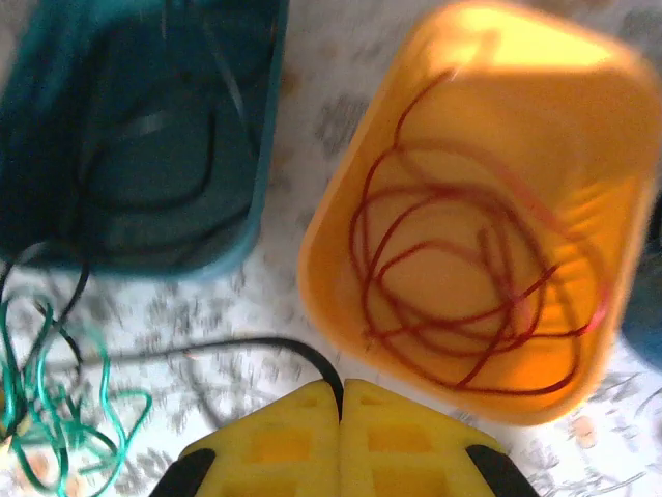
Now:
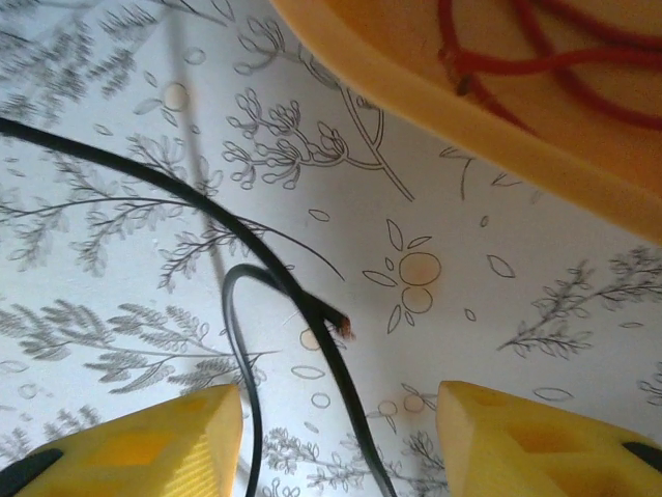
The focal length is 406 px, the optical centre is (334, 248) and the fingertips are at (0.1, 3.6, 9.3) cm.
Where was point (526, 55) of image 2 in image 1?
[399, 327]
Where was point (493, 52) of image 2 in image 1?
[386, 327]
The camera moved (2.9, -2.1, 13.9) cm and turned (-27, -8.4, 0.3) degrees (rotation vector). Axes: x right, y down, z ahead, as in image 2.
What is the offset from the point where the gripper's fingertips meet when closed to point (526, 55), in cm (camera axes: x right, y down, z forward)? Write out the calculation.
Match in image 1: (399, 327)
Lens distortion: small
With the camera's turn undone = (399, 327) rotated by (27, 8.4, -0.3) degrees = (465, 130)
Disparity in y = 130 − 55 = 75 px
Pixels from centre = 130 − 248 = -118 px
Depth = (focal length × move down − pixels from centre × move ahead) ÷ disparity = (406 × (-2.1) − (-118) × 13.9) ÷ 75 = (-852.6 − (-1640.2)) ÷ 75 = 787.6 ÷ 75 = 10.5 cm
Right of the camera = (x − centre x) × depth ÷ focal length = (526 − 334) × 10.5 ÷ 406 = 5.0 cm
Down from the camera = (y − centre y) × depth ÷ focal length = (55 − 248) × 10.5 ÷ 406 = -5.0 cm
From the fingertips = (right, down, depth) − fingertips = (5.0, -5.0, 10.5) − (0.1, 3.6, 9.3) = (4.9, -8.6, 1.2) cm
Between the fingers? no
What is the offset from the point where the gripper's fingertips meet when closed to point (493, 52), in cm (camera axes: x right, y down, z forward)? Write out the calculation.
Match in image 1: (386, 327)
Lens distortion: small
With the camera's turn undone = (386, 327) rotated by (27, 8.4, -0.3) degrees = (451, 130)
Disparity in y = 130 − 52 = 78 px
Pixels from centre = 130 − 248 = -118 px
Depth = (focal length × move down − pixels from centre × move ahead) ÷ disparity = (406 × (-2.1) − (-118) × 13.9) ÷ 78 = (-852.6 − (-1640.2)) ÷ 78 = 787.6 ÷ 78 = 10.1 cm
Right of the camera = (x − centre x) × depth ÷ focal length = (493 − 334) × 10.1 ÷ 406 = 4.0 cm
Down from the camera = (y − centre y) × depth ÷ focal length = (52 − 248) × 10.1 ÷ 406 = -4.9 cm
From the fingertips = (right, down, depth) − fingertips = (4.0, -4.9, 10.1) − (0.1, 3.6, 9.3) = (3.9, -8.5, 0.8) cm
Between the fingers? no
